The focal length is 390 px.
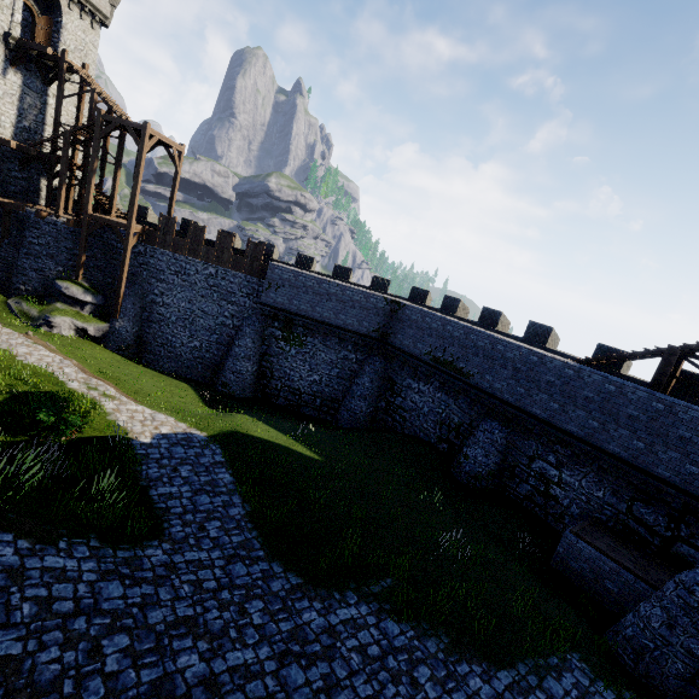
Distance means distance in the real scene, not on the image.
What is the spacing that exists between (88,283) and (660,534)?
32.0 metres

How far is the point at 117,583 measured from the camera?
304 inches

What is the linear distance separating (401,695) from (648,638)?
7265mm

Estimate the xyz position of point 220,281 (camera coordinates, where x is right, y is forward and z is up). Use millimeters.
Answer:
(-8374, 24751, 4383)

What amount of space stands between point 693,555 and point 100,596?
17.2 meters

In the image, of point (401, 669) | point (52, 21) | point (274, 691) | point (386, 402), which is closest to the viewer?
point (274, 691)

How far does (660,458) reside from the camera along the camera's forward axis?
13.4 metres

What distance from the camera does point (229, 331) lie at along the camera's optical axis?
997 inches

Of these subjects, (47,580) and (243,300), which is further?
(243,300)

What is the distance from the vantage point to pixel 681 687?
387 inches

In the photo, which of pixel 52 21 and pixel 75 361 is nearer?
pixel 75 361

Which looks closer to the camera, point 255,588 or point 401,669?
point 401,669

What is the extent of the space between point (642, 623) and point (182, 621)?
1180cm

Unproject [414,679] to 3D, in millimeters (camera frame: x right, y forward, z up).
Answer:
(1374, 8267, -7005)

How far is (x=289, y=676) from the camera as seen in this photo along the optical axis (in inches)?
290

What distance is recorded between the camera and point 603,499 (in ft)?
49.1

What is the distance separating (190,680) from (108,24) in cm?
4017

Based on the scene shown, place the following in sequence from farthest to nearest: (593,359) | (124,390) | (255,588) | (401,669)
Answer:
1. (124,390)
2. (593,359)
3. (255,588)
4. (401,669)

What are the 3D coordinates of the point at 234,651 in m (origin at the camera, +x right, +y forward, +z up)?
(-2.23, 7.46, -5.84)

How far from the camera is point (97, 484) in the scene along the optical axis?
10731 mm

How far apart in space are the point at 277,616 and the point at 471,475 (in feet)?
37.9

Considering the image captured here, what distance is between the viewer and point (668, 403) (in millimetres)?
13360

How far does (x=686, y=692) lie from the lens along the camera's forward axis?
9806mm
